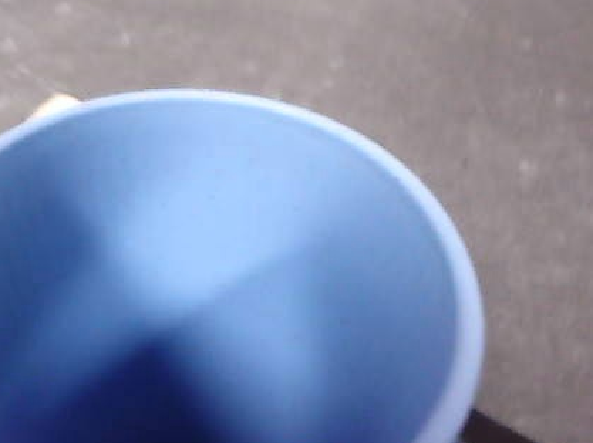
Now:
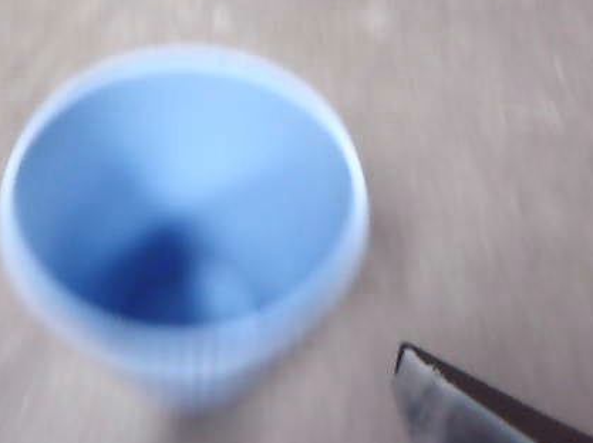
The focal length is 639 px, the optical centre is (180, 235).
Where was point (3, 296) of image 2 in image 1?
out of view
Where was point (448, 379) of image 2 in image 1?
on the gripper
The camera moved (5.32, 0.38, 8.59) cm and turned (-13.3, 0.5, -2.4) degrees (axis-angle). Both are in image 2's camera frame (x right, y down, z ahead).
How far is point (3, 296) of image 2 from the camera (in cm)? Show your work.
Same point in image 1: out of view, so can't triangulate
Depth by eye: about 25.0 cm
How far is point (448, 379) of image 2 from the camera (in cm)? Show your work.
Same point in image 1: it moves with the camera, so can't triangulate
Depth by eye: about 9.3 cm
